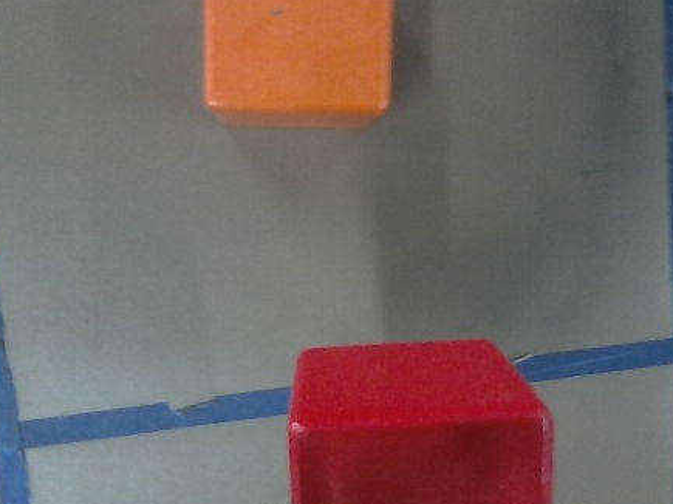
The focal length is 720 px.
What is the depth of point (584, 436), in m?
0.27
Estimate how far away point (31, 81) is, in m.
0.23
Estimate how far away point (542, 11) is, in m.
0.25
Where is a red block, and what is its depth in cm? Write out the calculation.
Location: (420, 442)
Edges: (293, 500), (549, 490)
Apparent size = sqrt((549 - 293)^2 + (500 - 490)^2) = 256 px
Actual size ≈ 4.8 cm
Depth = focal length * actual size / apparent size = 720 * 4.8 / 256 = 13.5 cm
